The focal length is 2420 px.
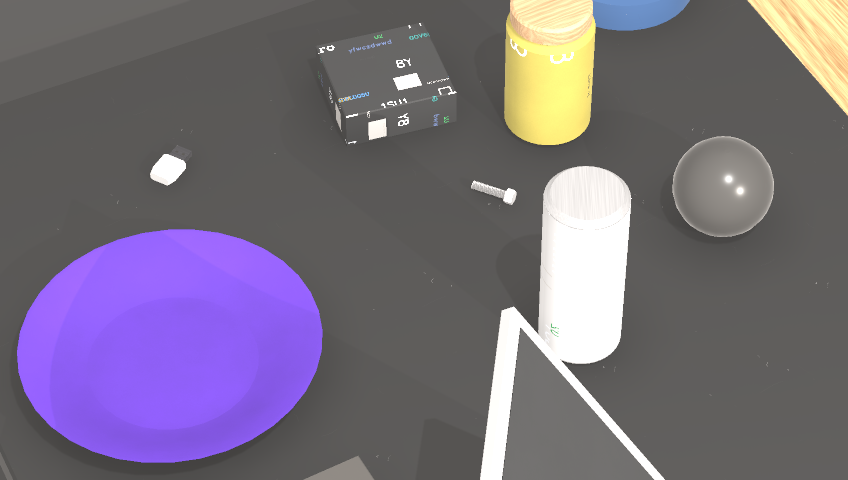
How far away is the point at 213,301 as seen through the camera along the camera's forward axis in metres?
1.575

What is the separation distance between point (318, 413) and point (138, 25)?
45.0cm

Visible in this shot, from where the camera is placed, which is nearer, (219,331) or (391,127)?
(219,331)

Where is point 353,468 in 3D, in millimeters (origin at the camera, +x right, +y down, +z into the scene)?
(-42, 137, 1454)

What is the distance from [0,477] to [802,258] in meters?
0.842

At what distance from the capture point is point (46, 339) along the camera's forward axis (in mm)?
1538

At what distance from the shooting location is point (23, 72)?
1821 millimetres

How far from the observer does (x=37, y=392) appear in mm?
1503

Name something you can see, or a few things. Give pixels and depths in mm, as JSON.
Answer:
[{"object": "bolt", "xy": [497, 192], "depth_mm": 1636}, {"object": "plate", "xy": [169, 346], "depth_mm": 1550}]

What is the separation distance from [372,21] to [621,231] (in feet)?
1.230

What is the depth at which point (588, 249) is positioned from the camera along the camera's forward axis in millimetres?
1457

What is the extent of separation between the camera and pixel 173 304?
1574 millimetres

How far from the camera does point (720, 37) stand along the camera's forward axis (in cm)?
174.8

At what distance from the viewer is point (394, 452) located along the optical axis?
149.6 centimetres

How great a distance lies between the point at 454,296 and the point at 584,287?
12.7 cm

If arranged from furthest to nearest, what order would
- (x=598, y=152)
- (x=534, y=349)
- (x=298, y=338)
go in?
(x=598, y=152) → (x=298, y=338) → (x=534, y=349)

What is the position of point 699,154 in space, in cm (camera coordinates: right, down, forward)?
(18.0, -5.6, 158.1)
